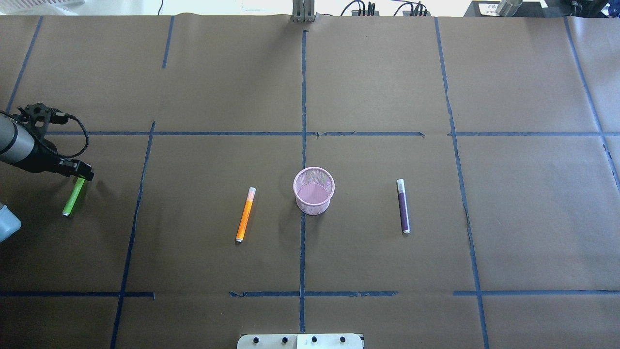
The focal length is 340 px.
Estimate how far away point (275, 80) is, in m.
0.953
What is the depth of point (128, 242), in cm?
79.4
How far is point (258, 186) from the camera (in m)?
0.850
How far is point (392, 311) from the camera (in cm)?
74.6
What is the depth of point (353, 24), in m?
1.033
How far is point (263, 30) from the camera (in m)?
1.022
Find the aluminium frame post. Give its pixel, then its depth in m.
(303, 10), 0.989 m
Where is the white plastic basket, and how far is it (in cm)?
(19, 4), 112.9 cm
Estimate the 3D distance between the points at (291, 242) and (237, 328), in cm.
21.7
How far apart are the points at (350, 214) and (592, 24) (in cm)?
97.6
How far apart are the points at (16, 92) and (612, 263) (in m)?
1.582
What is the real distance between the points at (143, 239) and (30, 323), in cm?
27.7
